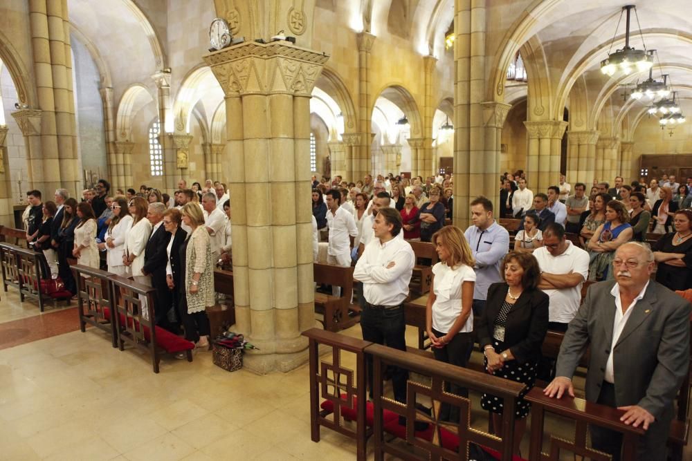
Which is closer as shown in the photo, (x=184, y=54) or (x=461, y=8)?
(x=461, y=8)

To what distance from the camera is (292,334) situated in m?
5.34

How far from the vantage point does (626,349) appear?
8.80 feet

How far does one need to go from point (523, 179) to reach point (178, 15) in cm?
1221

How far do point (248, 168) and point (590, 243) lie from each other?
13.1 feet

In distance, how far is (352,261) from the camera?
7910mm

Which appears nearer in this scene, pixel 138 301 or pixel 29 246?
pixel 138 301

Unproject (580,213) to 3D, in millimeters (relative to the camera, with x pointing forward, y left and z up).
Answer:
(9016, -4465, 316)

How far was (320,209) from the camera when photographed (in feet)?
28.0

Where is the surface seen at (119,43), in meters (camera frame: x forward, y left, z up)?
(17.61, 8.41, 6.94)

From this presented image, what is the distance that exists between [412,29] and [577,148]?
25.8ft

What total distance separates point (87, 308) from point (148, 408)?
12.0ft

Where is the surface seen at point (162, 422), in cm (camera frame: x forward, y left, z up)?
(415, 160, -168)

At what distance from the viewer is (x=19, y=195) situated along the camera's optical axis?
55.8 ft

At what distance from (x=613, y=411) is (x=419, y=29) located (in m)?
17.8

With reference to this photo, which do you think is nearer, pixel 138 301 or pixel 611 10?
pixel 138 301

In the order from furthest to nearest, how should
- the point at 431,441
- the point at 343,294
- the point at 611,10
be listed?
the point at 611,10
the point at 343,294
the point at 431,441

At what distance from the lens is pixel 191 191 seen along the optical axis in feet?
26.8

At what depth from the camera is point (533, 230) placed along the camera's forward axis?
5453 mm

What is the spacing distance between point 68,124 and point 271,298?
7.83 metres

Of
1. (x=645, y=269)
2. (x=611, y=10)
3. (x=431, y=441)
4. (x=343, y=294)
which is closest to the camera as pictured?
(x=645, y=269)

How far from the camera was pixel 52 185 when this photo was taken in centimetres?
1020

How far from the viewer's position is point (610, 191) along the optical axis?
11875 millimetres
